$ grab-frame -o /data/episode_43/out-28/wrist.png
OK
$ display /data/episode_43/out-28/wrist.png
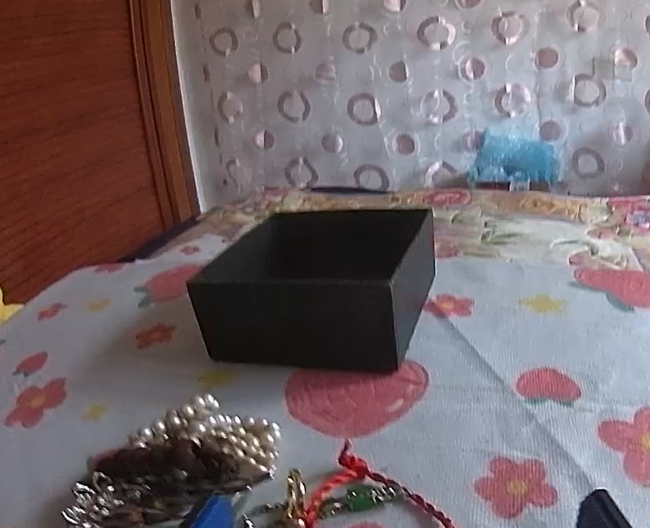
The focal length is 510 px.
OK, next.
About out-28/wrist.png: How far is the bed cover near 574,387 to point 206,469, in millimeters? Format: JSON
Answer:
{"result_mm": 190}
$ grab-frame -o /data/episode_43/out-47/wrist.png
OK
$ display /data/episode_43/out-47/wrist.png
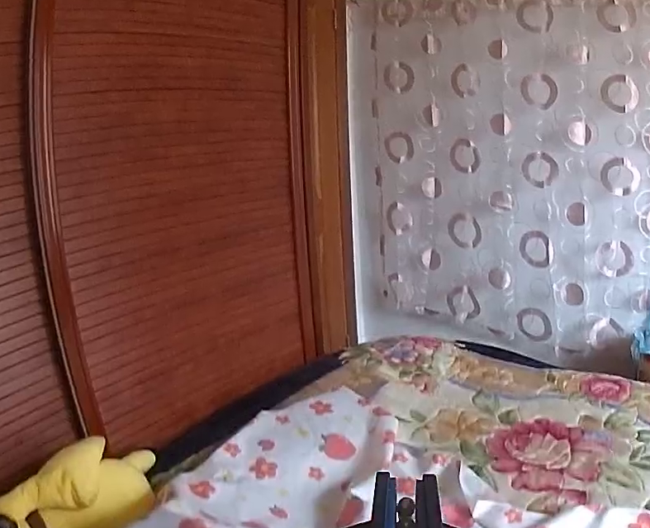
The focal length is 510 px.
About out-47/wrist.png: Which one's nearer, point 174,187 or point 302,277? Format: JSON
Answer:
{"result": "point 174,187"}
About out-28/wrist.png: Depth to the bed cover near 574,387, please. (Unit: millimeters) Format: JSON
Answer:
{"result_mm": 241}
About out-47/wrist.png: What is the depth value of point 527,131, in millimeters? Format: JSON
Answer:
{"result_mm": 1857}
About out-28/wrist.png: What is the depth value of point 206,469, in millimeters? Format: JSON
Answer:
{"result_mm": 197}
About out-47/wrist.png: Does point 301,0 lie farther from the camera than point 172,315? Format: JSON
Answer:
{"result": true}
